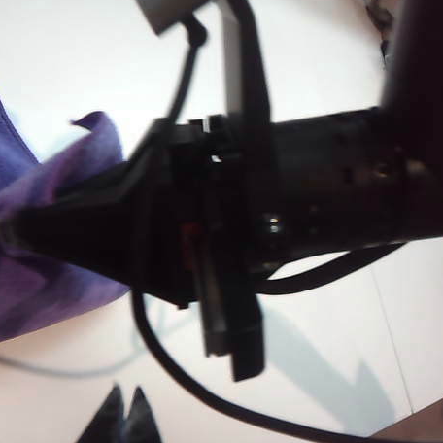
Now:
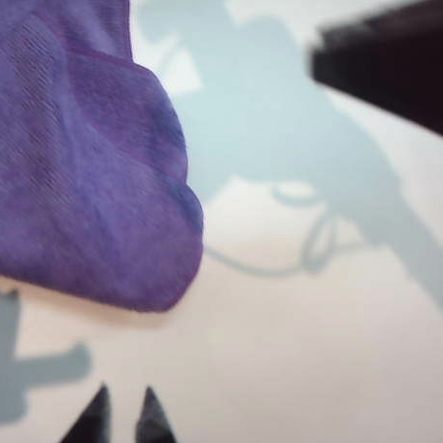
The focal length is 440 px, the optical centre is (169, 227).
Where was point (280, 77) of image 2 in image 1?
hidden
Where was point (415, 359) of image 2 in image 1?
[278, 389]
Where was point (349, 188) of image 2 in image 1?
hidden
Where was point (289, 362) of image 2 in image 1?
[164, 399]
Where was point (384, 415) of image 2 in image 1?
[254, 442]
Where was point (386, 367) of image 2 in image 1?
[252, 398]
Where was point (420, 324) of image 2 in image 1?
[279, 358]
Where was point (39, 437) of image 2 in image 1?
out of view
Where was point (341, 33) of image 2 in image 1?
moved
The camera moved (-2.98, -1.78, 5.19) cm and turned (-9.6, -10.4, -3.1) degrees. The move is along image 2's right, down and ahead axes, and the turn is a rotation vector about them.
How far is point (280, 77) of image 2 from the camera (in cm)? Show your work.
Same point in image 1: hidden, so can't triangulate
Depth ≈ 34.8 cm
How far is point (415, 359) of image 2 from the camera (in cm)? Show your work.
Same point in image 1: (278, 389)
Lens distortion: small
With the camera's turn undone = (278, 389) rotated by (9.6, 10.4, 3.1) degrees = (353, 324)
Disparity in x = 353 − 415 = -62 px
Pixels from centre = 353 − 169 = 184 px
Depth = (focal length × move right − pixels from centre × move ahead) / disparity = (440 × (-2.98) − 184 × 5.19) / (-62) = (-1311.2 − 954.96) / (-62) = -2266.16 / (-62) = 36.6 cm
